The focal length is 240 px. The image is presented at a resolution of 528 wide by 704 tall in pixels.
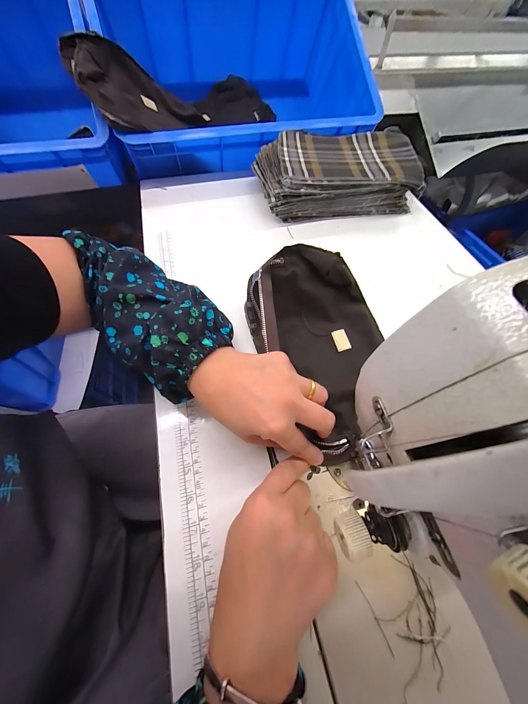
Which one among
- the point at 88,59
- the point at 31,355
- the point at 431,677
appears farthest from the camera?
the point at 31,355

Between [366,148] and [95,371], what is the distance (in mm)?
831

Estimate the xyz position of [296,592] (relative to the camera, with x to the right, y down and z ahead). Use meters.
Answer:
(0.021, 0.151, 0.153)

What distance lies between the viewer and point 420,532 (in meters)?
0.11

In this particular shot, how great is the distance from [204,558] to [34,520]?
168 mm

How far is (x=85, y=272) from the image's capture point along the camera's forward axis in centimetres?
25.8

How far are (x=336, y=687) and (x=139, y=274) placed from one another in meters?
0.40

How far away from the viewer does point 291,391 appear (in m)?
0.20

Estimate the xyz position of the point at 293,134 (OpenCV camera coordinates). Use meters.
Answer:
(0.056, -0.415, 0.463)

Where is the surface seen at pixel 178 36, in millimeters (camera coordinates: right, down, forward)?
(-201, -746, 575)

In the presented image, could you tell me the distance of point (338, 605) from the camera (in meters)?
0.20

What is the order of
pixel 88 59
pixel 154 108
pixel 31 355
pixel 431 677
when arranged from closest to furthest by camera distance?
pixel 431 677
pixel 88 59
pixel 154 108
pixel 31 355

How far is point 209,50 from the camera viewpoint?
2.018 ft

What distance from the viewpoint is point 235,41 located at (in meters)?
0.60

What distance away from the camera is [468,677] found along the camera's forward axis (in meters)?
0.18

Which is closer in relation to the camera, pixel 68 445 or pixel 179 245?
pixel 68 445

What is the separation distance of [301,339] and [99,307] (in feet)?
0.77

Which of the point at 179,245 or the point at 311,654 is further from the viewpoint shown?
the point at 179,245

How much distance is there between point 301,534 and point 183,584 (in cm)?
12.4

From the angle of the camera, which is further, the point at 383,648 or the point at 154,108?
the point at 154,108

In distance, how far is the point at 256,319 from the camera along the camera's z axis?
1.058 feet

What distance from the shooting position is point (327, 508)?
234mm

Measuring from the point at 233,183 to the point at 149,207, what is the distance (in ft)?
0.58
